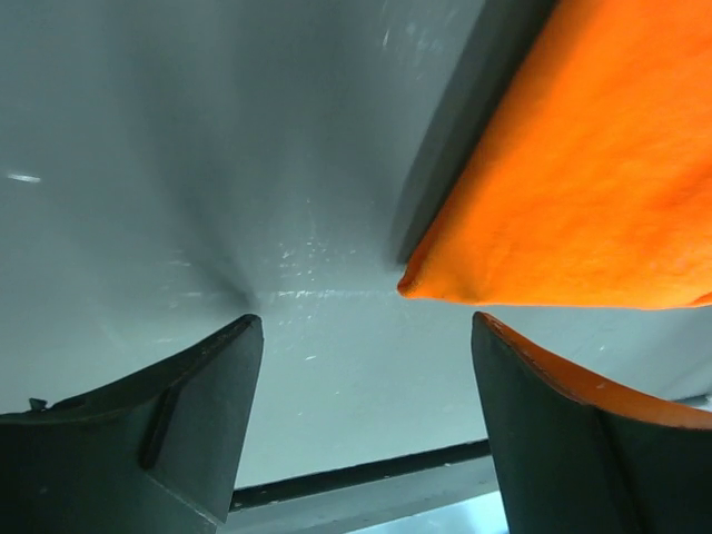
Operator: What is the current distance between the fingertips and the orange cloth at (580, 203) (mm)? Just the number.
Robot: 81
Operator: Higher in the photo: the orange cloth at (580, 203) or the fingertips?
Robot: the orange cloth at (580, 203)
